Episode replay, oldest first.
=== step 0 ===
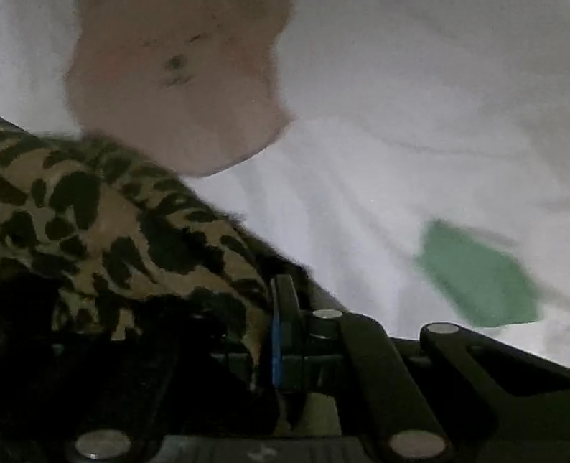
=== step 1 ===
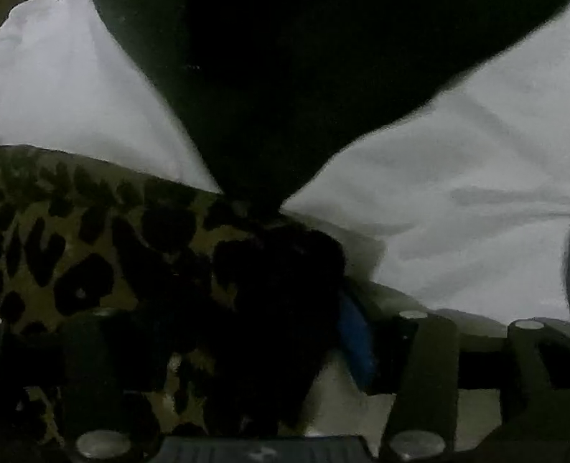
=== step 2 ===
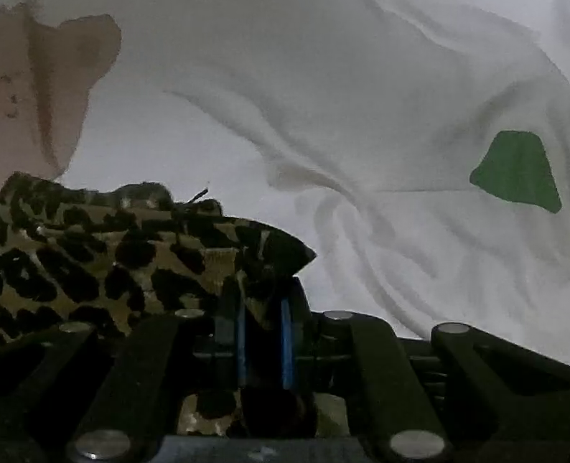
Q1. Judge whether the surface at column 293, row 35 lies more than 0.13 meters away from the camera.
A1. Yes.

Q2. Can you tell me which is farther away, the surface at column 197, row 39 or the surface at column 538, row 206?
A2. The surface at column 197, row 39.

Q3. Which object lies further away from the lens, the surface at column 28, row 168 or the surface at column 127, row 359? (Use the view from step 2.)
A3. The surface at column 28, row 168.

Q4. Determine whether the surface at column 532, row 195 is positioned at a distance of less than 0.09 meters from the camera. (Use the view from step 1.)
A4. No.

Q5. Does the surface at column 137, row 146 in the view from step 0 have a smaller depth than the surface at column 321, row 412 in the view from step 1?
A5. No.

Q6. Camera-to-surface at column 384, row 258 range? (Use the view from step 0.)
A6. ~0.285 meters.

